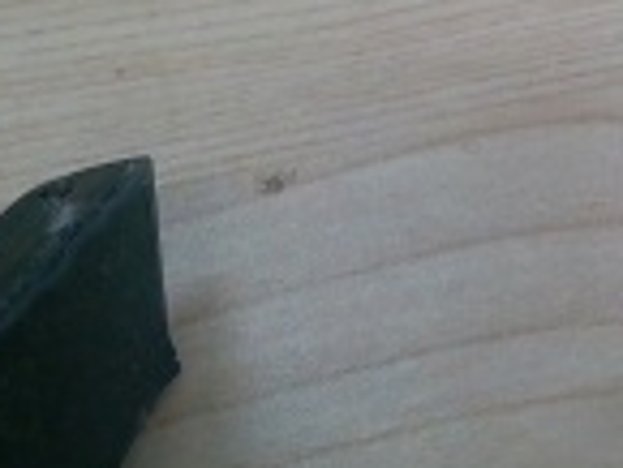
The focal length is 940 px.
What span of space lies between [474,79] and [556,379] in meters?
0.04

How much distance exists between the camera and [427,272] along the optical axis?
10.7 centimetres

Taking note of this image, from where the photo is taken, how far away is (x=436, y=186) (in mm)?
112

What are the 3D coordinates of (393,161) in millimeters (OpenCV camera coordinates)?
(10, -9, 114)

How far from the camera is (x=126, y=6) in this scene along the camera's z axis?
0.421 feet

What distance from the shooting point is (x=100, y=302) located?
0.265 ft

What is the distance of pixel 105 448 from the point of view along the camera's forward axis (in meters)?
0.08

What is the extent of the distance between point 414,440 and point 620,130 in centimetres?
4.6

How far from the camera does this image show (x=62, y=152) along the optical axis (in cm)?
12.0

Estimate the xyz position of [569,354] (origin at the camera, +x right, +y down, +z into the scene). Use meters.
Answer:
(0.029, 0.013, 0.101)

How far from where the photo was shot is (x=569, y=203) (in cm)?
10.9

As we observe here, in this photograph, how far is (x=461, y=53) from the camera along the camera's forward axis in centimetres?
11.9

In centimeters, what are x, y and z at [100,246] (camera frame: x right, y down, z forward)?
(-1.7, 0.1, 8.1)

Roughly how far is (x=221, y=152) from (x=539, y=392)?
48 mm

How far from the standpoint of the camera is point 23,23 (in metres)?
0.13

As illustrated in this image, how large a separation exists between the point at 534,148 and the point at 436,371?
1.20 inches
